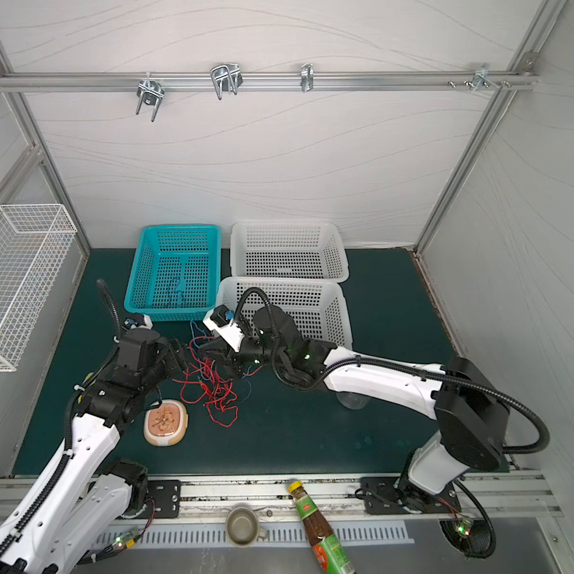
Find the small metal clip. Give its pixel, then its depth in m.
(307, 80), 0.803 m
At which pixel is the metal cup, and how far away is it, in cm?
(243, 529), 71.2 cm
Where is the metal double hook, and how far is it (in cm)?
(226, 77), 77.9 cm
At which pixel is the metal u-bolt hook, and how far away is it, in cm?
(151, 92), 83.2 cm
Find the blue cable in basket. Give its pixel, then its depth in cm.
(187, 286), 113.4 cm
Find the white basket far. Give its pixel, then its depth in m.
(309, 250), 1.233 m
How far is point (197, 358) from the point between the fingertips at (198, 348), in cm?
8.0
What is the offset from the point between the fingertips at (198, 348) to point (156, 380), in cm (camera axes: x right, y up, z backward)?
-6.5, -3.8, 10.3
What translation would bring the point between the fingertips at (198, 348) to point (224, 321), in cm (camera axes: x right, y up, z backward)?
6.0, 7.1, 9.8
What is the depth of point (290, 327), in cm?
60.9
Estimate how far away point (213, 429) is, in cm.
85.2
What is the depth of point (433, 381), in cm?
48.2
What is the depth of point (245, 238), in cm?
120.9
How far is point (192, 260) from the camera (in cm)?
120.7
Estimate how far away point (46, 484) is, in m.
0.44
